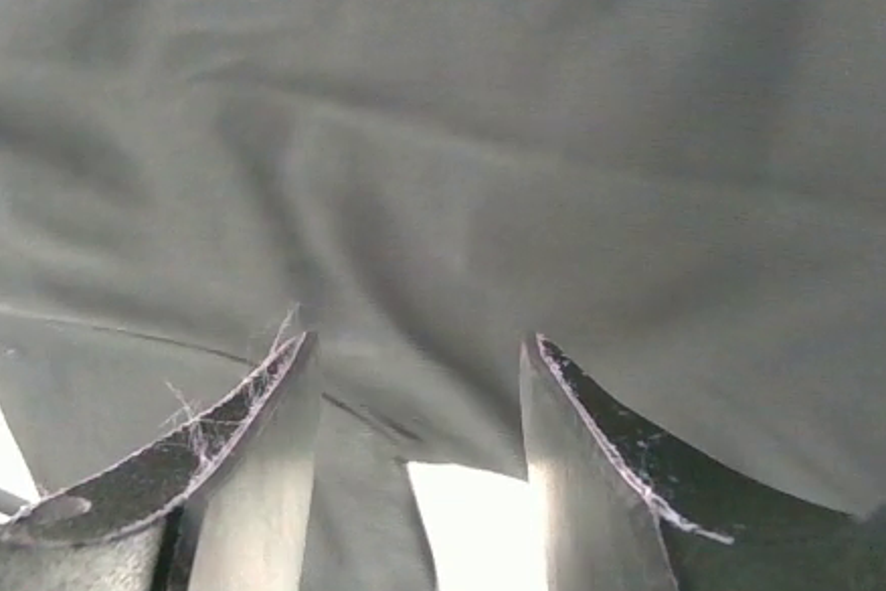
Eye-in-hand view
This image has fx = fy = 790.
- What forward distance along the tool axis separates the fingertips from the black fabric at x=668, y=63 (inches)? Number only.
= 2.1
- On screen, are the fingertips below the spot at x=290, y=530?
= no
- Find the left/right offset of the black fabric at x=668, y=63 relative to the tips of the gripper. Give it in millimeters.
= right: 51
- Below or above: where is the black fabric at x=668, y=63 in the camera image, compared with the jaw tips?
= above
